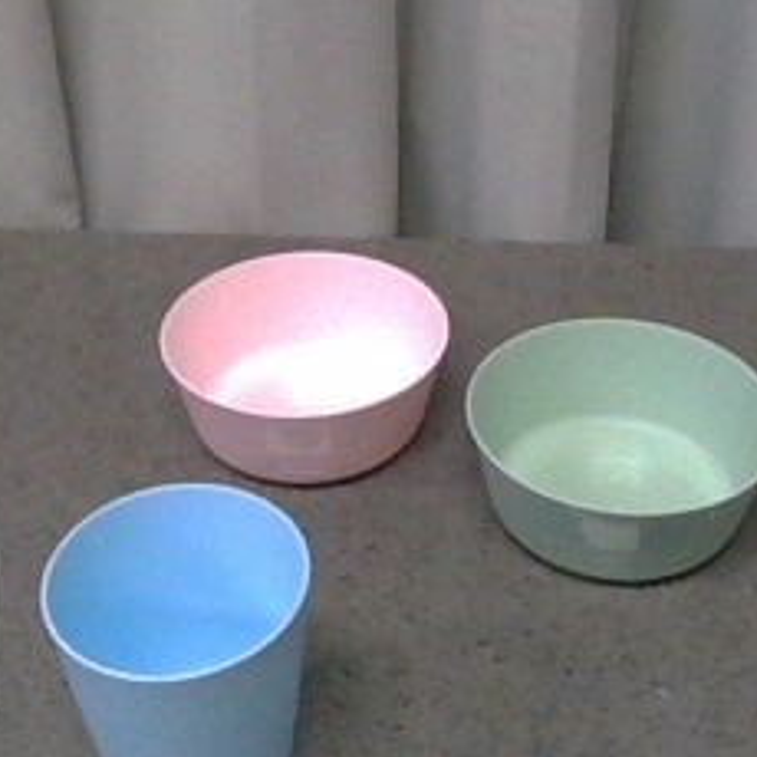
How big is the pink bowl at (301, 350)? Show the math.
Real size ≈ 11.3 cm
Opposite edges: (166, 366), (436, 366)
Size in pixels = 436 − 166 = 270 px
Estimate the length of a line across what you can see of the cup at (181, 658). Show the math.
Real size ≈ 6.6 cm
Opposite edges: (60, 658), (301, 658)
Size in pixels = 301 − 60 = 241 px
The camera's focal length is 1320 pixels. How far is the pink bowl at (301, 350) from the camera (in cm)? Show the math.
Depth = focal length × real size ÷ size in pixels = 1320 × 11.3 ÷ 270 = 55.2 cm
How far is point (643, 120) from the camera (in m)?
0.700
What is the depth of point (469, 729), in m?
0.428
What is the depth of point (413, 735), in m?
0.425
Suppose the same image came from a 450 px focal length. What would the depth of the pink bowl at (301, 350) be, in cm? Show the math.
Depth = focal length × real size ÷ size in pixels = 450 × 11.3 ÷ 270 = 18.8 cm
